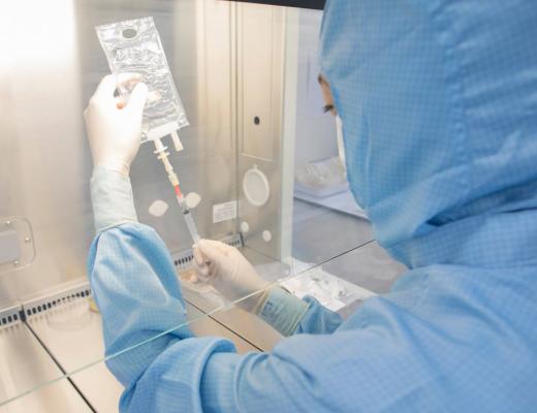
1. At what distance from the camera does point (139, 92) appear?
It's roughly 107.5 cm from the lens.
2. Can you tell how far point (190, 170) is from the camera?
125.7 cm from the camera.
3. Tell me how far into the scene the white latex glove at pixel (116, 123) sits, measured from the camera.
103.6 cm, roughly.
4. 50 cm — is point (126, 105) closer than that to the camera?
No
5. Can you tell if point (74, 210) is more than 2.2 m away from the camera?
No
